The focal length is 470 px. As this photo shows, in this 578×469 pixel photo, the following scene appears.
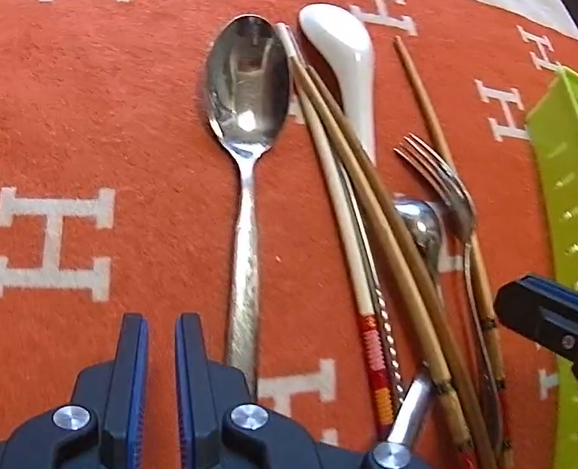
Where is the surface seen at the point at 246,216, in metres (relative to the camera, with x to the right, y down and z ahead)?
(-0.017, -0.007, 0.187)

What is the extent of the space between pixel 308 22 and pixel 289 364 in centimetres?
16.7

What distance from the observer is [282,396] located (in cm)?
17.2

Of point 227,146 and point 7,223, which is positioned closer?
point 7,223

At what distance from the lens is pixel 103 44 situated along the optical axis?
0.191m

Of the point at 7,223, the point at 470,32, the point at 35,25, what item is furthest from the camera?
the point at 470,32

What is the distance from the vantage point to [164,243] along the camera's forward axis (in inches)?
6.83

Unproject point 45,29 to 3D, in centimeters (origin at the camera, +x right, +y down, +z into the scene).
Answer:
(-11.2, -9.9, 18.3)

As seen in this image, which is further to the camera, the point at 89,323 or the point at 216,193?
the point at 216,193

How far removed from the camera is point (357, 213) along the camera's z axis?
204 millimetres

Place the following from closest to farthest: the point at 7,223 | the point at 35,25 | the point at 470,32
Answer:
the point at 7,223
the point at 35,25
the point at 470,32

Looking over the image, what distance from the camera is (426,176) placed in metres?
0.228

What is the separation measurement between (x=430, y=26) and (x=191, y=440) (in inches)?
11.40

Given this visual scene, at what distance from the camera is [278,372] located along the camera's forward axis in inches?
6.88

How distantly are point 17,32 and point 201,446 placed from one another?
0.665 ft

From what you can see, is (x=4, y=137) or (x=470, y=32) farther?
(x=470, y=32)

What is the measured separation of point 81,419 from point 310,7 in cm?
23.1

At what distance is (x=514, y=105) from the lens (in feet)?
0.938

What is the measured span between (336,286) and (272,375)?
46 mm

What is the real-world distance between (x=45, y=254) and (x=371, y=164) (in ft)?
0.469

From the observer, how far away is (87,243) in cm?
16.3

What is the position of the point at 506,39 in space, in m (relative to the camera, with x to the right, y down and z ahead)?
(0.181, -0.143, 0.314)

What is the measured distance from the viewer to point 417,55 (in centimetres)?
26.2
